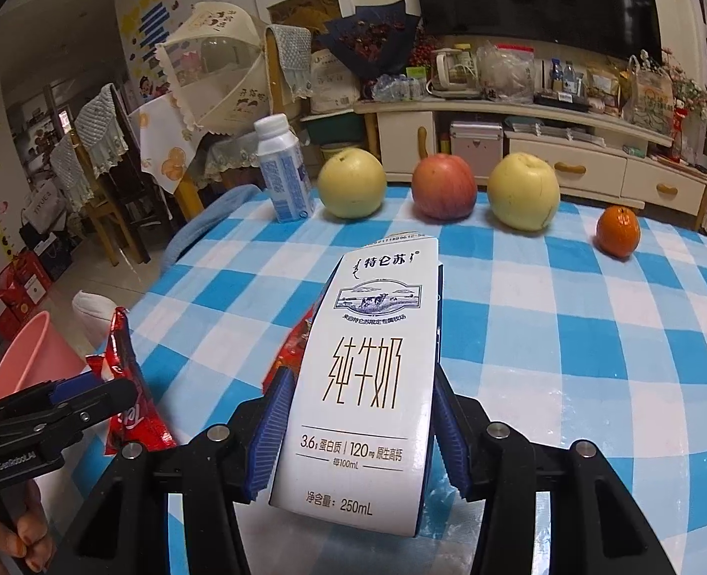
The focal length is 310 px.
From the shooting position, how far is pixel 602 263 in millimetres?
227

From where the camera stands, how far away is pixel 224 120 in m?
1.078

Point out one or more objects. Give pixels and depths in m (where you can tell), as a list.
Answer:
- pink bin (35,359)
- tangerine (618,232): 0.213 m
- white-blue bottle (283,174): 0.343 m
- yellow-green apple (353,182): 0.321 m
- red apple (443,187): 0.290 m

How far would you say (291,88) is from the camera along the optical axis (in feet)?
3.700

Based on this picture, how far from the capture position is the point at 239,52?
3.939 feet

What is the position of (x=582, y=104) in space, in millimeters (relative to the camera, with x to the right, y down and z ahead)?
(937, -771, 840)

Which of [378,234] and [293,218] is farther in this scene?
[293,218]

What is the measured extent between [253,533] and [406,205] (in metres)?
0.359

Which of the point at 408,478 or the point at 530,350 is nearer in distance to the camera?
the point at 408,478

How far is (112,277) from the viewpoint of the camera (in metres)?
1.486

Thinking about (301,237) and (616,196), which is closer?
(301,237)

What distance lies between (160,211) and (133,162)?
293 millimetres

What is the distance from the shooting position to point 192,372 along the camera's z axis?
0.726 ft

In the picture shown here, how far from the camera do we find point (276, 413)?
3.72 inches

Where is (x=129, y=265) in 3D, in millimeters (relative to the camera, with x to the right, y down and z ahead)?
(-1370, -145, 1521)

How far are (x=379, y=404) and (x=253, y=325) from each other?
17.7 cm

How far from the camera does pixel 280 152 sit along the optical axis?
0.324 metres

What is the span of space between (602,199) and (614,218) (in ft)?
3.824
